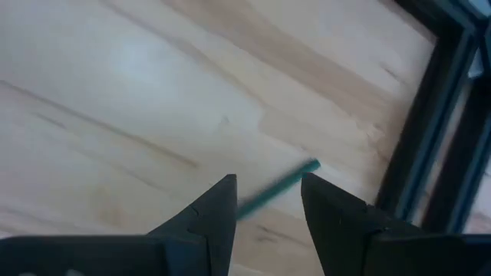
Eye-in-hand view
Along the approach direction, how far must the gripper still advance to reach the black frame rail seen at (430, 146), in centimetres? Estimated 8.2 centimetres.
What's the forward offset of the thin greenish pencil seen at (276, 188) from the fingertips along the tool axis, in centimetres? Close to 5.5 centimetres.
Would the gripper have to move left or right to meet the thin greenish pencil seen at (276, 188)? Confirmed: right.
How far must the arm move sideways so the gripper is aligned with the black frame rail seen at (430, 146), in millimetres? About 132 millimetres right.
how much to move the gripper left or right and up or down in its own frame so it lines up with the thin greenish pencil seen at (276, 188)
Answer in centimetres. Go 1.0 centimetres right and 3.8 centimetres down.
